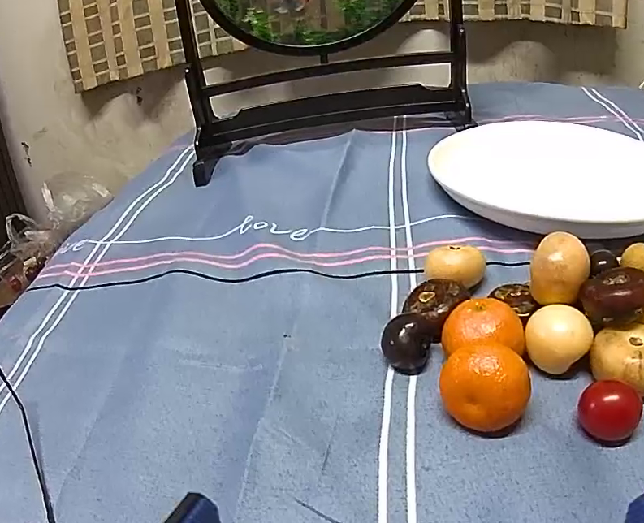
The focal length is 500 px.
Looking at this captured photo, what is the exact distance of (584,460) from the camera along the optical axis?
0.20 metres

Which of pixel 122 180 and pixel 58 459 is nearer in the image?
pixel 58 459

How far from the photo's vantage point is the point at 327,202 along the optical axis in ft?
1.58

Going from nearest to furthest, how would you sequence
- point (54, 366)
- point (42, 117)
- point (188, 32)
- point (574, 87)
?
1. point (54, 366)
2. point (188, 32)
3. point (574, 87)
4. point (42, 117)

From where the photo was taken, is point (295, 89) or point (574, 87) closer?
point (574, 87)

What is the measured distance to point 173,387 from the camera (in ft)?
0.99

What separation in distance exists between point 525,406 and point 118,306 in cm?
32.5

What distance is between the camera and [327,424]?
254 millimetres

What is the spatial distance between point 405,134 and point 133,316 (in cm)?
41.8

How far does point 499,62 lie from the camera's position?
3.860 feet

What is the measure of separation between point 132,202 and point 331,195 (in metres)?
0.26

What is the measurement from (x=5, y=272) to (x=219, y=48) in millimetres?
816

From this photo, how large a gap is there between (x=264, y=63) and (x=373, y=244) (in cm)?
102.3

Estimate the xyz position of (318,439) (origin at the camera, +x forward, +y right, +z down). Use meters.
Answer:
(0.246, -0.003, 0.091)

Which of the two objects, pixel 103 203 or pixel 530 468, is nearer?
pixel 530 468

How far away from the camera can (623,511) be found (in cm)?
16.9

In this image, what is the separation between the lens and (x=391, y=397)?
262 mm

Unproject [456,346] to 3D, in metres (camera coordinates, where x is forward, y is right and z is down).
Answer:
(0.256, 0.072, 0.045)

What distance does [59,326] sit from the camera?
1.287ft

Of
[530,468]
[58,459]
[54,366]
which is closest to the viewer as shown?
[530,468]

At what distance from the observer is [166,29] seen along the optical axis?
1.20 meters

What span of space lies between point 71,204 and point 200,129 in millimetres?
687

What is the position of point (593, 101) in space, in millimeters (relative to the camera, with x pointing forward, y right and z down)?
(640, 385, -256)
